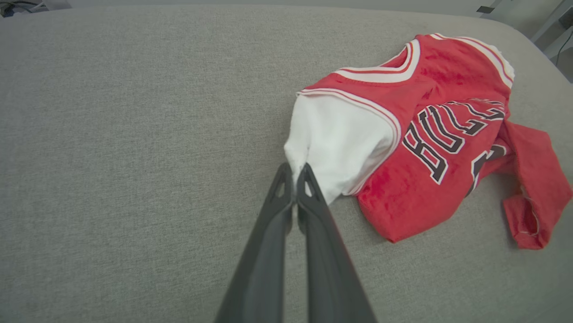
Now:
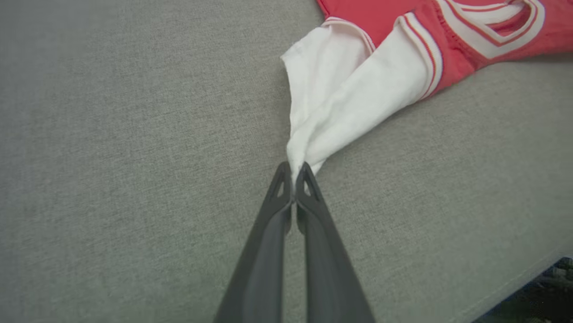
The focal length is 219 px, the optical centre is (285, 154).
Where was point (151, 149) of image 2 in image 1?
[138, 260]
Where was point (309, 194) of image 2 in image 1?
on the gripper
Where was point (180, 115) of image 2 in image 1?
[166, 227]
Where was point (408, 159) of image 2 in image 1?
hidden
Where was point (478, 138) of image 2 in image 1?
[418, 267]
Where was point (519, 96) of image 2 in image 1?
[466, 224]
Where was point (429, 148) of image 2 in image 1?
[374, 276]
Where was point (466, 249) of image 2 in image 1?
out of view
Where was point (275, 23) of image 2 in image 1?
[264, 130]
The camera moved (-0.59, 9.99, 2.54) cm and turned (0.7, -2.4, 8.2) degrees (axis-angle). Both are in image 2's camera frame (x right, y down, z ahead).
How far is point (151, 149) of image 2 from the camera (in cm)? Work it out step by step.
In image 1: (138, 260)
Lens distortion: small
With the camera's turn undone = (138, 260) rotated by (-0.7, 2.4, -8.2) degrees = (166, 280)
Parallax in y = 280 - 149 = 131 px
Pixels from centre = 280 - 154 = 126 px
Depth = (focal length · move down - pixels from centre · move ahead) / parallax = (219 · 9.99 - 126 · 2.54) / 131 = (2187.81 - 320.04) / 131 = 1867.77 / 131 = 14.3 cm
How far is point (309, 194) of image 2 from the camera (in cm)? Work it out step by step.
In image 1: it moves with the camera, so can't triangulate
Depth ≈ 8.5 cm
